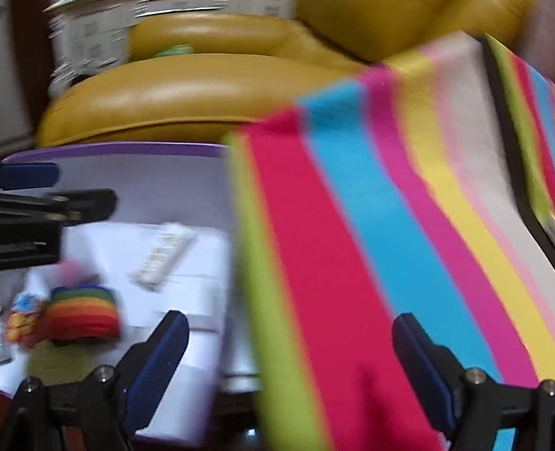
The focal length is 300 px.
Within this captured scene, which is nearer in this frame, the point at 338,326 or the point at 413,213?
the point at 338,326

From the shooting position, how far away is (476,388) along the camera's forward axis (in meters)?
0.057

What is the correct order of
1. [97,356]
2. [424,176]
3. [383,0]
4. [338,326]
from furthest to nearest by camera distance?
[383,0] > [424,176] > [97,356] > [338,326]

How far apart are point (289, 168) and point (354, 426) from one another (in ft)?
0.657

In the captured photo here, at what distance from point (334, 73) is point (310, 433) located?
40.1cm

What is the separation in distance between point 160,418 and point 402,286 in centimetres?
20.4

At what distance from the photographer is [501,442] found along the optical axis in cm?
10.3

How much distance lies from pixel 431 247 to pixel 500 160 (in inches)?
8.33

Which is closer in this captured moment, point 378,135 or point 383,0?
point 378,135

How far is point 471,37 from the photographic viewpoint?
275 millimetres

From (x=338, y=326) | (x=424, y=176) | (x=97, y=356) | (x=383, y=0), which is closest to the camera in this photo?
(x=338, y=326)

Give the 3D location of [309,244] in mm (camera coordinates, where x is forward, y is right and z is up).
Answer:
(196, 21, -13)

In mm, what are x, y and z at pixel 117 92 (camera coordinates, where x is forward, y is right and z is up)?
(257, -169, 142)

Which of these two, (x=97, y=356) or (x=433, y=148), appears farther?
(x=433, y=148)

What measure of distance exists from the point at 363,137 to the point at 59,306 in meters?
0.327

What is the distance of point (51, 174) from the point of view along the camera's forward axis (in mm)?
226

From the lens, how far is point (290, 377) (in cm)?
13.5

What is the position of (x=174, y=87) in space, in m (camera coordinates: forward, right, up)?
(0.278, -0.110, 0.147)

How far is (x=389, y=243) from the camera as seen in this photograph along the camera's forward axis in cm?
20.7

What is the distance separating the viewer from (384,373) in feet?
0.448

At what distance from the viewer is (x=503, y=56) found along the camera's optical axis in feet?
0.927

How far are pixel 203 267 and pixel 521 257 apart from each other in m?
0.326

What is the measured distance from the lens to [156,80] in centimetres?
27.9
